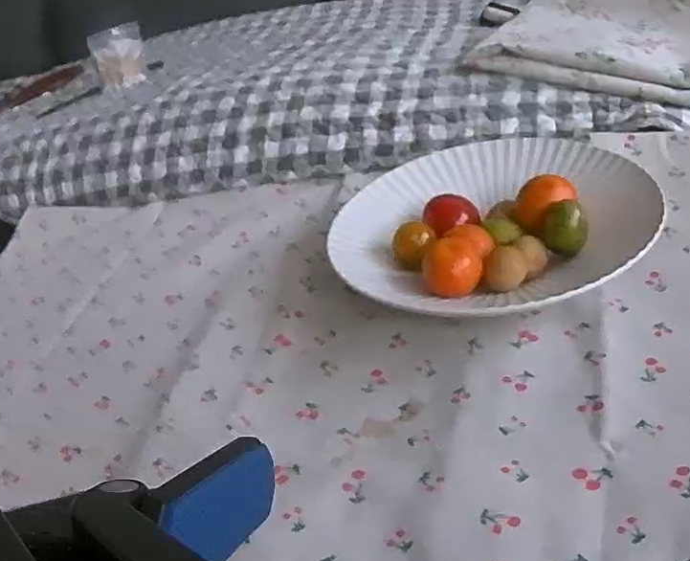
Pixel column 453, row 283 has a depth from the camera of 39.5 cm.
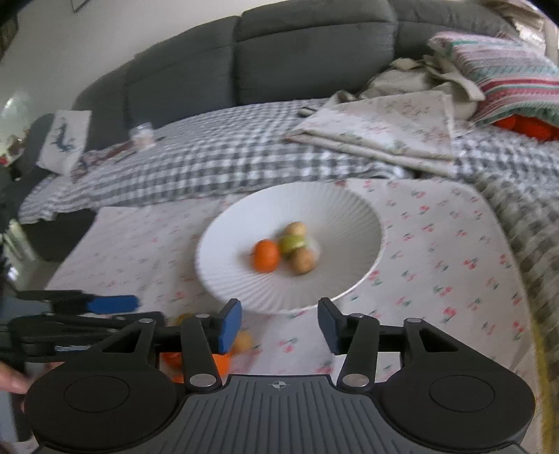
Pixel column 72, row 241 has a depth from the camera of 69.4 cm.
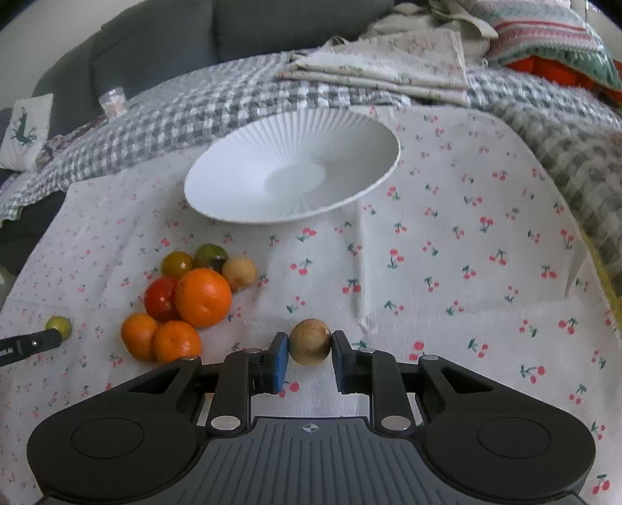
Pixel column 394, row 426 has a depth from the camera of 5.5 cm.
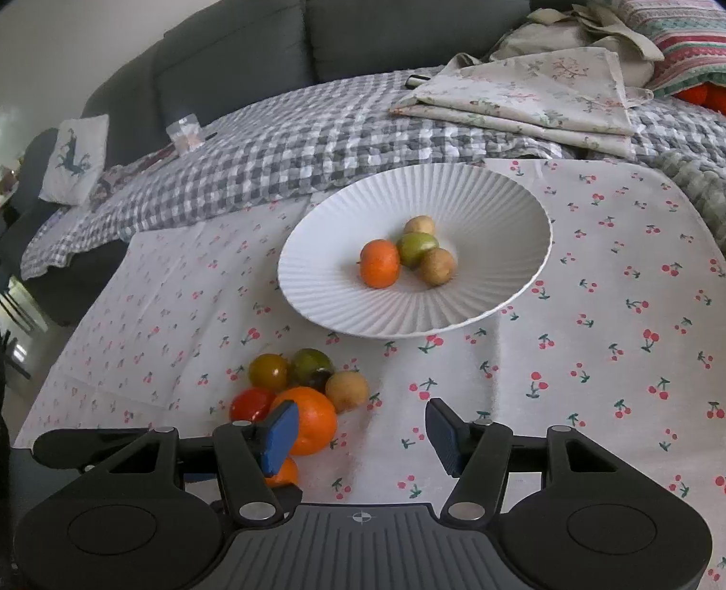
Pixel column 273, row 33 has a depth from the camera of 77.3 cm.
